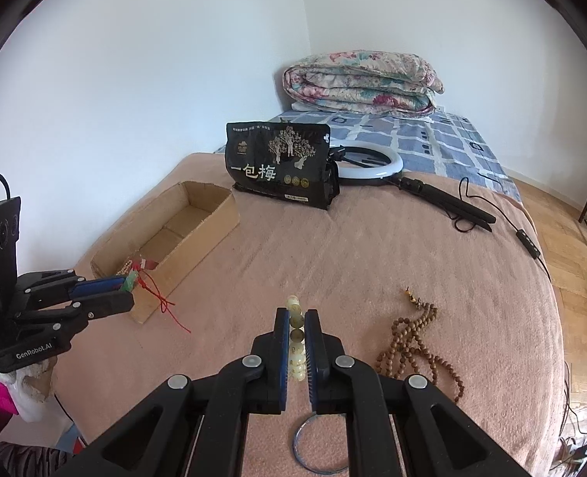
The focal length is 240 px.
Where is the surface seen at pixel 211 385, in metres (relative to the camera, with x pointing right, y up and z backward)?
(-0.028, -0.049, -0.066)

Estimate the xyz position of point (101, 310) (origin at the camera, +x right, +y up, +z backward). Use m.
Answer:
(-0.141, -0.050, -0.128)

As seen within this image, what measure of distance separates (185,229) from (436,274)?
1.422ft

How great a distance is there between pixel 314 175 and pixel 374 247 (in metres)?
0.155

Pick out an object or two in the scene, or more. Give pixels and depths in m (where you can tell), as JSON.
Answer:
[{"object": "cardboard box", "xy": [197, 230], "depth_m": 0.328}, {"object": "pale bead bracelet", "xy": [295, 332]}, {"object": "ring light", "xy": [372, 164]}]

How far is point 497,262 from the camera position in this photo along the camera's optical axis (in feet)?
0.928

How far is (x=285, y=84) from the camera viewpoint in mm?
990

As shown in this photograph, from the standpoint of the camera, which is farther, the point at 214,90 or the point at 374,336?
the point at 214,90

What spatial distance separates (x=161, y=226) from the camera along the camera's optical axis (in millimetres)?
442

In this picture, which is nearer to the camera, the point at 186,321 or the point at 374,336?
the point at 374,336

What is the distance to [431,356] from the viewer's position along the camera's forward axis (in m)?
0.202

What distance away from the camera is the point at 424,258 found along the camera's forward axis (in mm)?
314

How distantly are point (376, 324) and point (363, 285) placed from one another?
2.25 inches

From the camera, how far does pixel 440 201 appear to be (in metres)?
0.390

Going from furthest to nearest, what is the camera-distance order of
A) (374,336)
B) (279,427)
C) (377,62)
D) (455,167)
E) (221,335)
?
(377,62) > (455,167) > (221,335) > (374,336) > (279,427)

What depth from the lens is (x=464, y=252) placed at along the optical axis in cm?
31.0

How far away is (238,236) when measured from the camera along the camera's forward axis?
0.397 metres

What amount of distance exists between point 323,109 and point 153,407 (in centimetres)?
121.5
